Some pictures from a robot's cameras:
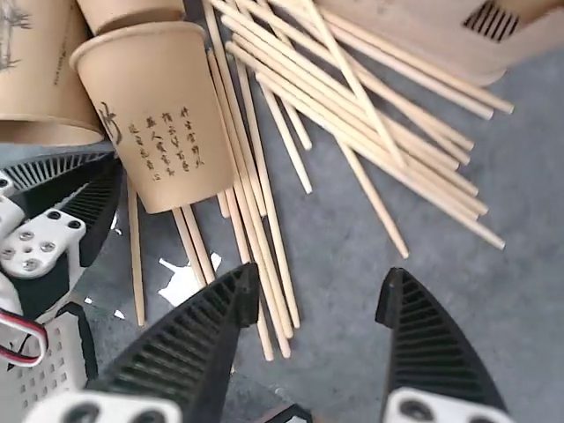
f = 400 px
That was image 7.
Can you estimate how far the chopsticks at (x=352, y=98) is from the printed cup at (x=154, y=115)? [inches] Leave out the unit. 4.8
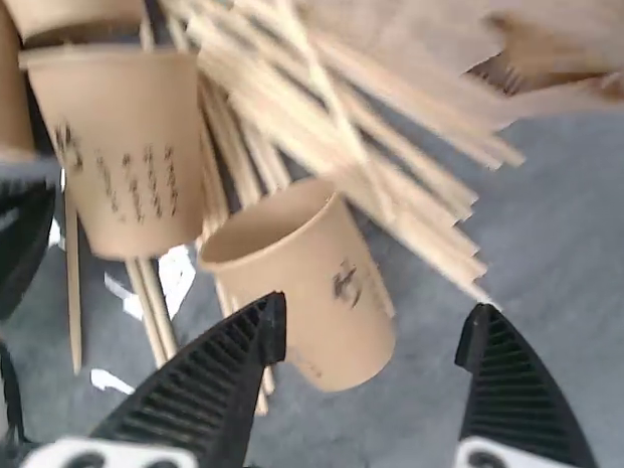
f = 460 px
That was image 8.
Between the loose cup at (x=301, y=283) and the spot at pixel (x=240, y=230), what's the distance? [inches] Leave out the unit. 2.9
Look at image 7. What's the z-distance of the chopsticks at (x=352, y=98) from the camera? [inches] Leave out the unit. 9.9
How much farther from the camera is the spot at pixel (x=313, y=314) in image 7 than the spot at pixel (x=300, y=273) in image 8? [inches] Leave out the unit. 3.7
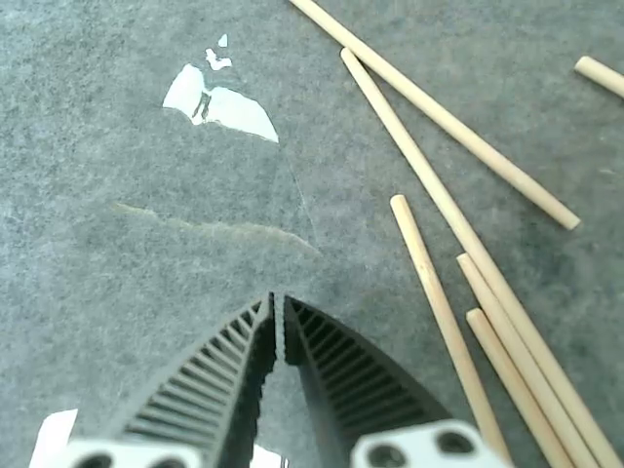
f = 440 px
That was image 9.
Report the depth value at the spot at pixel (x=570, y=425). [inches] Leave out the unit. 5.0
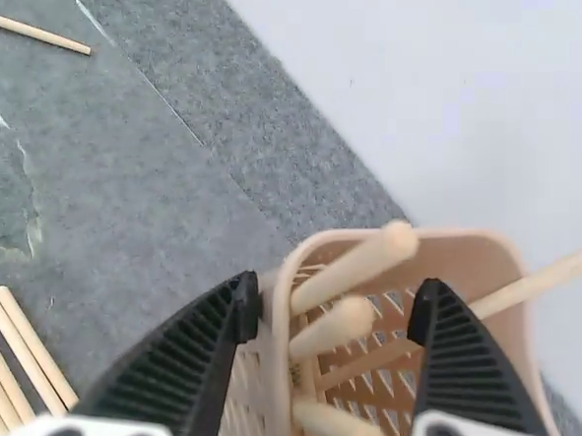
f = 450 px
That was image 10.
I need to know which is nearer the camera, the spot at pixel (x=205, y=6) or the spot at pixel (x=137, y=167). spot at pixel (x=137, y=167)
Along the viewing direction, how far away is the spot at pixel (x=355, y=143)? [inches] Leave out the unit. 13.2
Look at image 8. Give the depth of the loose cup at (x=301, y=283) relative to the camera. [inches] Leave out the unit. 7.2
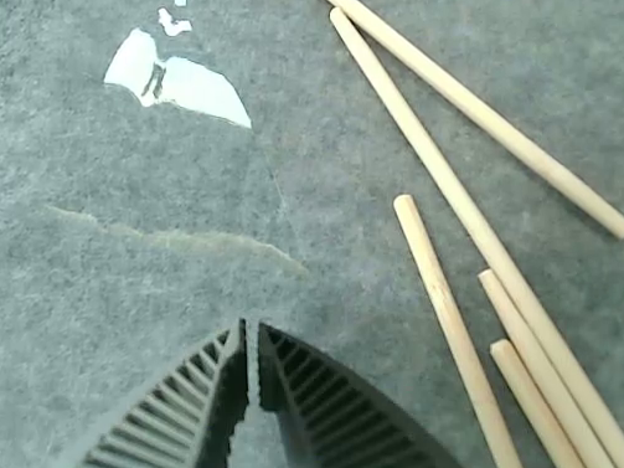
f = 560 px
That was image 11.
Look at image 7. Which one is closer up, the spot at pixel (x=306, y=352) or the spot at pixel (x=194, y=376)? spot at pixel (x=194, y=376)
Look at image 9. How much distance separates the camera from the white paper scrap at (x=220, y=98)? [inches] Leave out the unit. 6.9
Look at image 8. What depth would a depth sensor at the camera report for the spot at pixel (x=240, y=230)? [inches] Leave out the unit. 9.6
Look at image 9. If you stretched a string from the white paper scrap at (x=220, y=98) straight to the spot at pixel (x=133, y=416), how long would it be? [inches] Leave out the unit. 4.9
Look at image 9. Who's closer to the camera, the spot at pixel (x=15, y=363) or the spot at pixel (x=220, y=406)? spot at pixel (x=220, y=406)
